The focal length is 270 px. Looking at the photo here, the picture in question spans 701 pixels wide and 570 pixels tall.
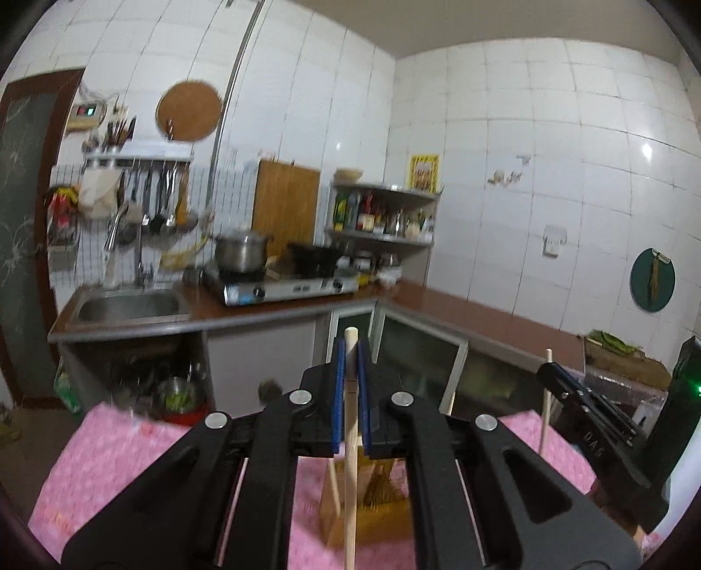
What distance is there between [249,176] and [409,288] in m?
1.226

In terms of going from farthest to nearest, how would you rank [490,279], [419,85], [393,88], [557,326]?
[393,88], [419,85], [490,279], [557,326]

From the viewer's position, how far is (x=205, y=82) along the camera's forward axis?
3.285 feet

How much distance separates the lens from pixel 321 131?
63.59 inches

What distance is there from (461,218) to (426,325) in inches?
33.27

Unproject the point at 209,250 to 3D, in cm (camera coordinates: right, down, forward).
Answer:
(-76.1, -15.7, 132.0)

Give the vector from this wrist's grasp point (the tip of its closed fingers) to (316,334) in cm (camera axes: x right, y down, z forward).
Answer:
(-16.7, 23.4, 118.1)

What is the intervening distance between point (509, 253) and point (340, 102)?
60.35 inches

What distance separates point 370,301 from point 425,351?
1.287 ft

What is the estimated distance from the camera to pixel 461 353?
1108 millimetres

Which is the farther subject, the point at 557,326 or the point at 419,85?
the point at 419,85

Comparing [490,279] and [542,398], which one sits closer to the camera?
[542,398]

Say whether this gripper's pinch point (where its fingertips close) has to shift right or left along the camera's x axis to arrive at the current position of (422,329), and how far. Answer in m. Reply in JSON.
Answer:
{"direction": "right", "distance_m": 0.345}

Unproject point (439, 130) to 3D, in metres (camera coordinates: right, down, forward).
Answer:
(0.656, -1.092, 1.699)

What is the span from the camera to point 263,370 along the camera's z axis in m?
1.141

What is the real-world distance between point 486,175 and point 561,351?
1.158 meters

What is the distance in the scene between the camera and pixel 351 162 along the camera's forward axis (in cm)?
186.0

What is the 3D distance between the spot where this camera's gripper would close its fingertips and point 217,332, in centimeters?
96.5

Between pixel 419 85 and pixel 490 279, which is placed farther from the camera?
pixel 419 85

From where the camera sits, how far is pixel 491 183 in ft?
4.853

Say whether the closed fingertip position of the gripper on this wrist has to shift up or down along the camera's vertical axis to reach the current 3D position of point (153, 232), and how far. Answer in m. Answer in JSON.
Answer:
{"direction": "up", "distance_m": 0.253}

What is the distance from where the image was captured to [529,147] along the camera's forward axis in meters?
1.252

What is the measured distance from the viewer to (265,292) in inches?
42.13

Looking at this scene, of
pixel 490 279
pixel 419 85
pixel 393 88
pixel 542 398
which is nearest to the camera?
pixel 542 398

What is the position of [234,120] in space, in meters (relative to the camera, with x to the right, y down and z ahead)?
(-0.640, -0.878, 1.212)

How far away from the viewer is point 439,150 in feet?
5.653

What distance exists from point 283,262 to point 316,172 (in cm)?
63.4
